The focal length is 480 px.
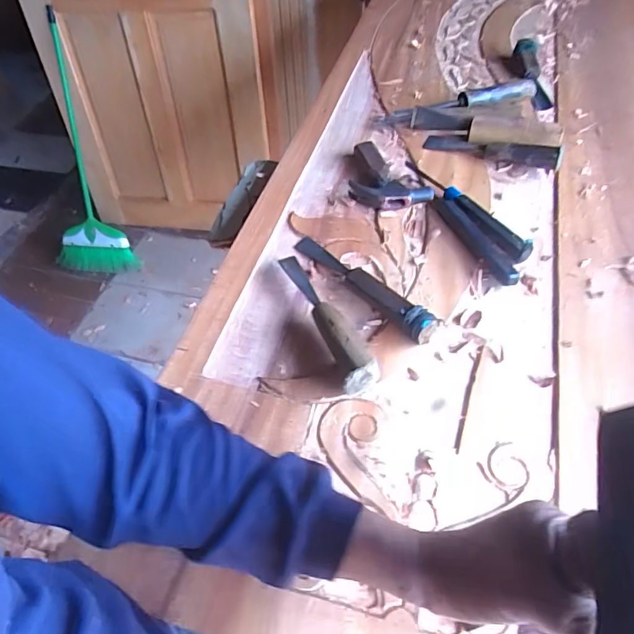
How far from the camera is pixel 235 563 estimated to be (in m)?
0.342

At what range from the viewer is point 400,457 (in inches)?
17.70

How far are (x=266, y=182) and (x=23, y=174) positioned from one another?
6.611 ft

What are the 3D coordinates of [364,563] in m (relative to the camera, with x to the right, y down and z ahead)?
(0.031, 0.163, 0.317)

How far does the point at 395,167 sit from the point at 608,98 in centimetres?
38.2

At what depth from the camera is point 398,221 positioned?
64.1cm

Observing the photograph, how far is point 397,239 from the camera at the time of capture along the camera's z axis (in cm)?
62.1

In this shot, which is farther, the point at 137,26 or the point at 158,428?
the point at 137,26

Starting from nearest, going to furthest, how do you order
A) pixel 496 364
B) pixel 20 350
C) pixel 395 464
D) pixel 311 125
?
pixel 20 350 < pixel 395 464 < pixel 496 364 < pixel 311 125

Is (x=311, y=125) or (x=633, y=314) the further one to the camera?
(x=311, y=125)

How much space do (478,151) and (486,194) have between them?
7.5 centimetres

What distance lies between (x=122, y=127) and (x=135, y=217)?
0.372 m

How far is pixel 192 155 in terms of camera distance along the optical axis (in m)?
1.823

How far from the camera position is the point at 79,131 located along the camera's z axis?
72.83 inches

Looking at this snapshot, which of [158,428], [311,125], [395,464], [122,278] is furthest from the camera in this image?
[122,278]

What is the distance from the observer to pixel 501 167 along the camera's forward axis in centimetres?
69.9

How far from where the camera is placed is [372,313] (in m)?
0.551

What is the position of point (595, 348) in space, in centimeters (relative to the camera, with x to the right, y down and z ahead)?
(29.5, 3.4, 50.9)

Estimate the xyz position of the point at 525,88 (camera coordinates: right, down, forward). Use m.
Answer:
(0.337, -0.369, 0.776)

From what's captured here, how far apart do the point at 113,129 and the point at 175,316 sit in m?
0.747

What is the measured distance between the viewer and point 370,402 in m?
0.486

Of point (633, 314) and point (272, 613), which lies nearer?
point (272, 613)

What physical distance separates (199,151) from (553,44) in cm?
126.8
